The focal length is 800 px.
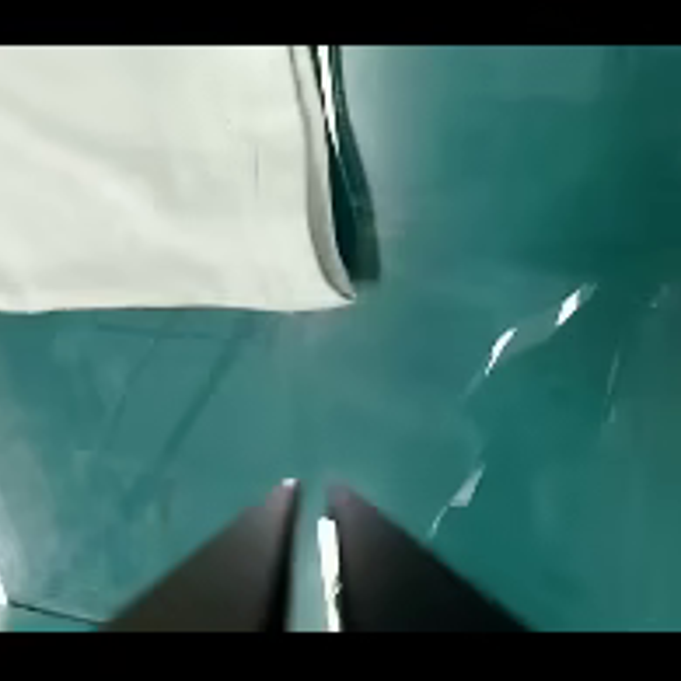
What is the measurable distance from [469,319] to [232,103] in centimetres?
8.6

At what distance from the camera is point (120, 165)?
23.1cm

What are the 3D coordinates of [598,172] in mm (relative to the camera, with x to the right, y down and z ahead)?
(60, -39, 196)

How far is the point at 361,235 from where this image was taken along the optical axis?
220 millimetres

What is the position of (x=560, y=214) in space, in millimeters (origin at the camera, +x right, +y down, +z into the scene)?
(53, -31, 203)

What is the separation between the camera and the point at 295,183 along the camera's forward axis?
217mm

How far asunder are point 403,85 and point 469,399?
9.0 cm

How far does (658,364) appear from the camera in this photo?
0.707 ft

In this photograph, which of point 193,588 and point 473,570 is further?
point 473,570

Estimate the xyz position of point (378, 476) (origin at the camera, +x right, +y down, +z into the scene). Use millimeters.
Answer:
(12, 44, 259)

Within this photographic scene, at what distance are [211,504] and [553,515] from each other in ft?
0.393

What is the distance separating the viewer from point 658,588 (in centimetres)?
25.1

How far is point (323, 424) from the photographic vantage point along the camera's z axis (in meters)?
0.255

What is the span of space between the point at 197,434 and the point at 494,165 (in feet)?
0.447

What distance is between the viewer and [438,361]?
23.2 centimetres

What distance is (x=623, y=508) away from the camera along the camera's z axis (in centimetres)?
24.0

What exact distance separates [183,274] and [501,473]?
0.374ft

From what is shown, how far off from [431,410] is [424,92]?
91 millimetres

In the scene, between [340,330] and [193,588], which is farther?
[340,330]

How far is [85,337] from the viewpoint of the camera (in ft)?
0.885
